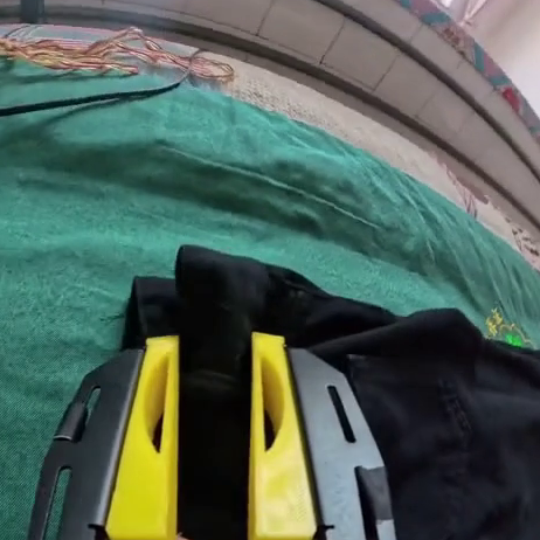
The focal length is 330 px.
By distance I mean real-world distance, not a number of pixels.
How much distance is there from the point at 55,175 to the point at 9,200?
4.8 cm

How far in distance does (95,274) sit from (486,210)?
0.969 metres

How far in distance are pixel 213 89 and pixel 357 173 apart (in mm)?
235

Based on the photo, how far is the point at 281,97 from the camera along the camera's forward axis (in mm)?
541

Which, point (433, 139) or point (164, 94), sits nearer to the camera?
point (164, 94)

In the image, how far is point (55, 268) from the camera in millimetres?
201

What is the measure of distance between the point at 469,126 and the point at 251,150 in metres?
1.460

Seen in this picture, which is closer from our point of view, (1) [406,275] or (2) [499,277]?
(1) [406,275]

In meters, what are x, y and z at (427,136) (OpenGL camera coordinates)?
(0.710, 0.620, -1.382)

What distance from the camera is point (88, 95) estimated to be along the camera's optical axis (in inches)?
11.59

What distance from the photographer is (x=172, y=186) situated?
11.70 inches

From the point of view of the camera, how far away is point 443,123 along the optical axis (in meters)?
1.323

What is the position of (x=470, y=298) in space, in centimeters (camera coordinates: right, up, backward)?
(31.5, -3.0, -47.3)

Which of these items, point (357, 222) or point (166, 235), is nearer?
point (166, 235)

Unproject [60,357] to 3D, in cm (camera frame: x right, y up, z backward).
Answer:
(-12.7, -4.9, -16.8)

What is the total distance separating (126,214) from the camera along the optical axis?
26.3cm

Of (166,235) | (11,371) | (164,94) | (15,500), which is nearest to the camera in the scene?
(15,500)

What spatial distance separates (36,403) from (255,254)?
215 mm

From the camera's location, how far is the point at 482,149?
4.742ft

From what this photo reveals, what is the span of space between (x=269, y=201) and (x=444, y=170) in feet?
2.198

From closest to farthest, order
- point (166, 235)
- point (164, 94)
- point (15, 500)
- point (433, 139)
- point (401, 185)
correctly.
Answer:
point (15, 500)
point (166, 235)
point (164, 94)
point (401, 185)
point (433, 139)

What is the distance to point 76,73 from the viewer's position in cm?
30.8

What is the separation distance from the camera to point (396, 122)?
1311 millimetres
